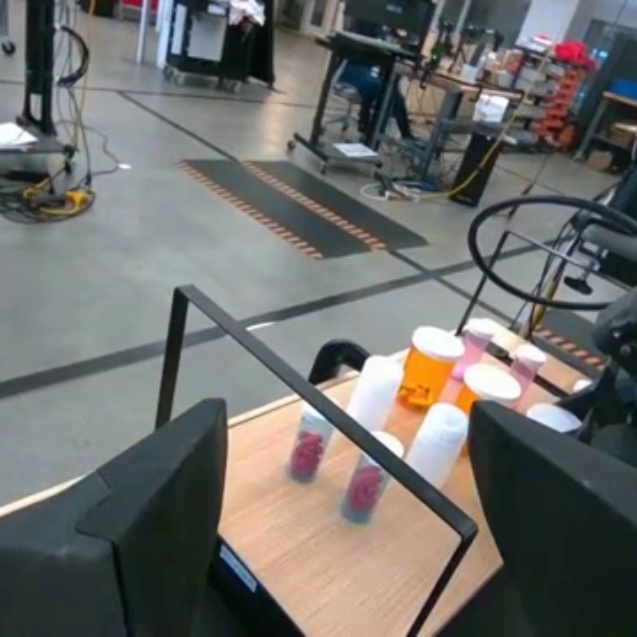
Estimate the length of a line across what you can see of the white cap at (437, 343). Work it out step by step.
Real span ≈ 4.6 cm
Edges: (412, 335), (464, 352)
Span in pixels = √((464 - 412)² + (352 - 335)²) = 55 px
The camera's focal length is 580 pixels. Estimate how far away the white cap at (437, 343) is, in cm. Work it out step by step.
Depth = focal length × real span / span in pixels = 580 × 4.6 / 55 = 48.5 cm
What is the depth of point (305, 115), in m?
5.21
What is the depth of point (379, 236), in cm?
340.8
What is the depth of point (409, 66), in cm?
410.8
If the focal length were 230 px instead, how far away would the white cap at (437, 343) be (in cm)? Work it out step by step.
Depth = focal length × real span / span in pixels = 230 × 4.6 / 55 = 19.2 cm
